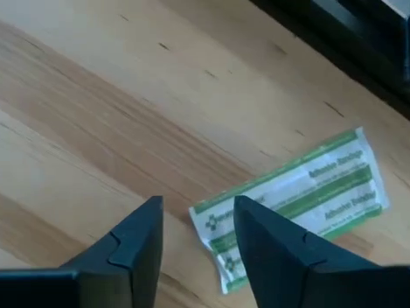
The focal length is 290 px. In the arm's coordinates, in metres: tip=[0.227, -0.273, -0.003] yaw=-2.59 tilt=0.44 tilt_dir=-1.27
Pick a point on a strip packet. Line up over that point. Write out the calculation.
Strip packet: at (302, 201)
Where the gripper would land: (197, 204)
Error right in the picture ≈ 0.048 m
Error up in the picture ≈ 0.001 m
Picture right, in the arm's axes = (cos(yaw), sin(yaw)) = (cos(-2.59), sin(-2.59)) = (-0.852, -0.524)
Picture up, in the arm's axes = (-sin(yaw), cos(yaw)) = (0.524, -0.852)
Move = error right × picture right + error up × picture up = 0.048 × (-0.852, -0.524) + 0.001 × (0.524, -0.852) = (-0.040, -0.026) m
Target = tip + move = (0.227, -0.273) + (-0.040, -0.026) = (0.187, -0.299) m
Length of the move = √((-0.040)² + (-0.026)²) = 0.048 m
Lined up to begin with (within 0.02 m)? 0.048 ≥ 0.02, so no
